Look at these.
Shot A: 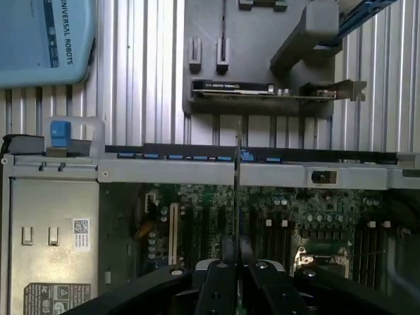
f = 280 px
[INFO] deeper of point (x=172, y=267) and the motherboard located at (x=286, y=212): the motherboard located at (x=286, y=212)
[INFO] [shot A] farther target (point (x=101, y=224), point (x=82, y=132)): point (x=82, y=132)
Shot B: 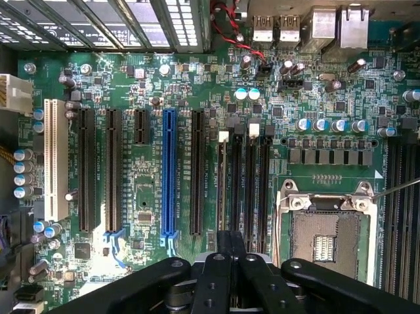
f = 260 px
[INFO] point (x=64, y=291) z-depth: 197 mm
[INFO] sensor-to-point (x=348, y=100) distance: 188 mm
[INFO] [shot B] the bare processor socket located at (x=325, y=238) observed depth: 191 mm
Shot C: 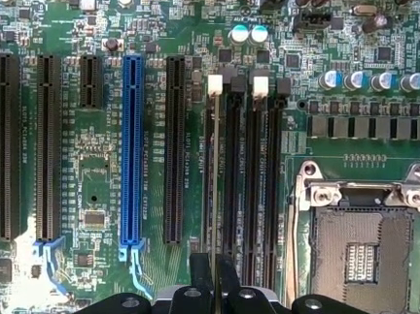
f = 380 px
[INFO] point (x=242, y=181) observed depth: 192 mm
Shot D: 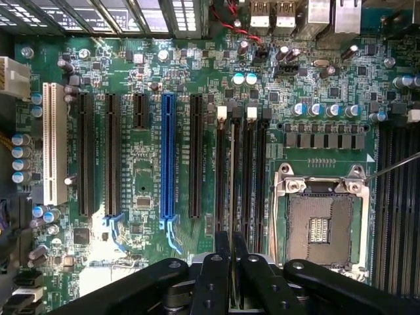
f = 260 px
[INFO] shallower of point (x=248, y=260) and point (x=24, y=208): point (x=248, y=260)
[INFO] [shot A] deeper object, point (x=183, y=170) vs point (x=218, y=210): point (x=218, y=210)
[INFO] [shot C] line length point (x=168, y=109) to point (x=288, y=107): 60 mm
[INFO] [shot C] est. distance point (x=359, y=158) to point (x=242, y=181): 60 mm
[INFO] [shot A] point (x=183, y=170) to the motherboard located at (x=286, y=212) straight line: 207 mm
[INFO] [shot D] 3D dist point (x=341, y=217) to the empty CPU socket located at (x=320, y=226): 17 mm
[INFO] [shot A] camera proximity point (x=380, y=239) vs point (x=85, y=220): point (x=85, y=220)
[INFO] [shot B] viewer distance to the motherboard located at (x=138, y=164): 193 mm
